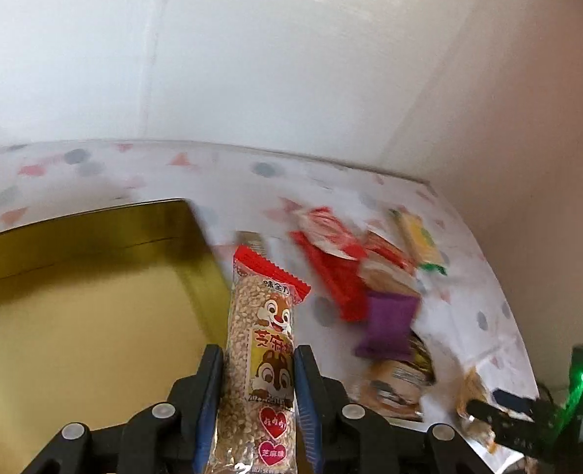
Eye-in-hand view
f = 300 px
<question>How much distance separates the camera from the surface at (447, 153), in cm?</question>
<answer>About 51.6 centimeters</answer>
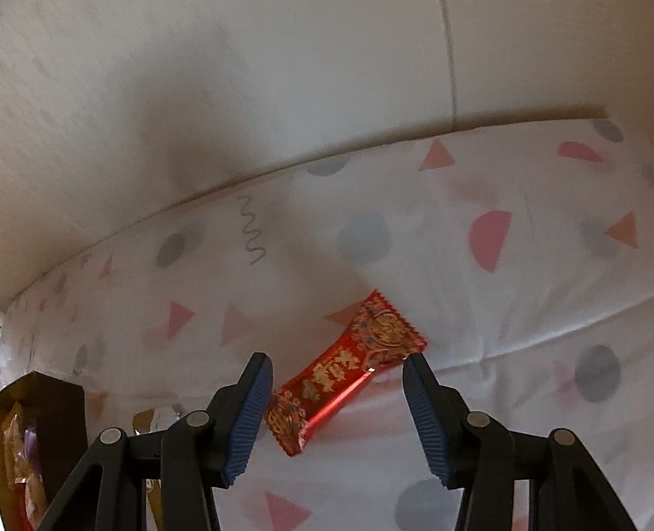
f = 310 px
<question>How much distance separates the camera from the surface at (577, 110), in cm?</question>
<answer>About 16.5 centimeters</answer>
